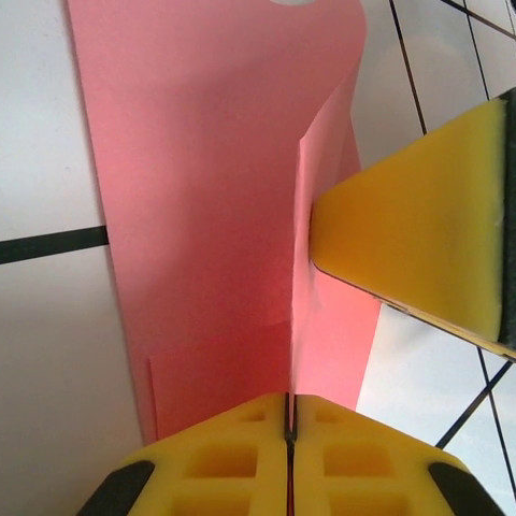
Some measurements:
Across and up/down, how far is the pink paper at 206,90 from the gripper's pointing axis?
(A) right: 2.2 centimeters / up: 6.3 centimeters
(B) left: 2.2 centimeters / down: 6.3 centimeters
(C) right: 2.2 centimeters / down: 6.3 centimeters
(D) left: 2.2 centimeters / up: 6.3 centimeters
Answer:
(D)
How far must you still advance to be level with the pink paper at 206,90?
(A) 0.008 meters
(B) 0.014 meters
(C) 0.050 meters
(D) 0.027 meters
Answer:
(C)
